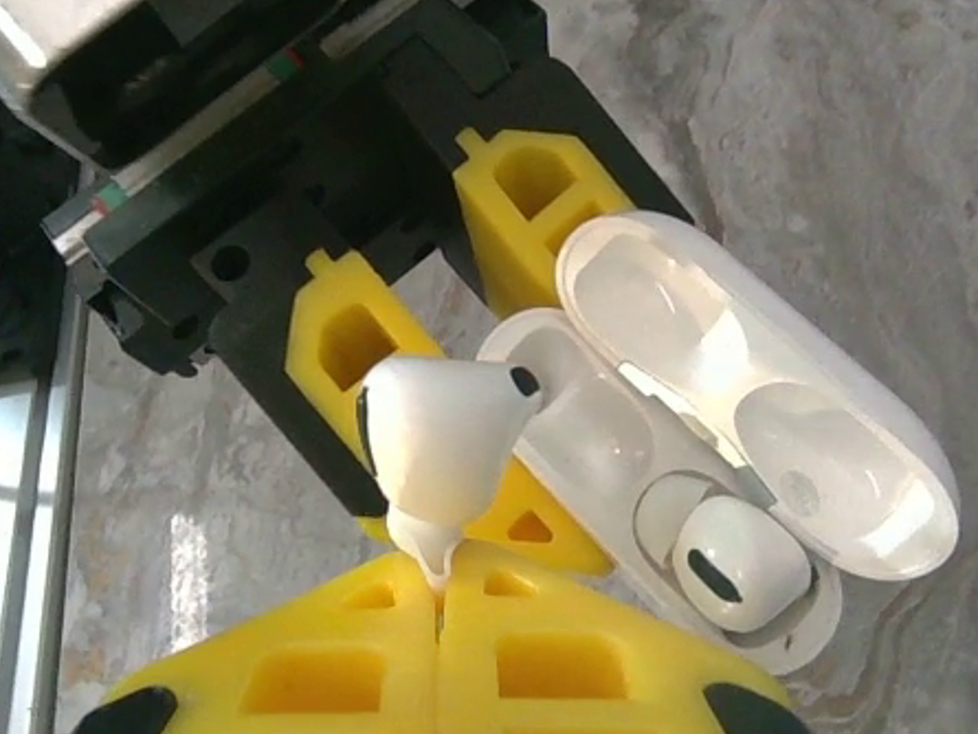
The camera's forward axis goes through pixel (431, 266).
If the camera's axes are x right, y down, z forward, what are the coordinates of the lid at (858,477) relative to the camera, in meters? -> (0.053, 0.026, 0.105)
where is the earbud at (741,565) relative to the camera? answer as x, y, z in meters, using x right, y down, z forward. -> (0.038, 0.037, 0.105)
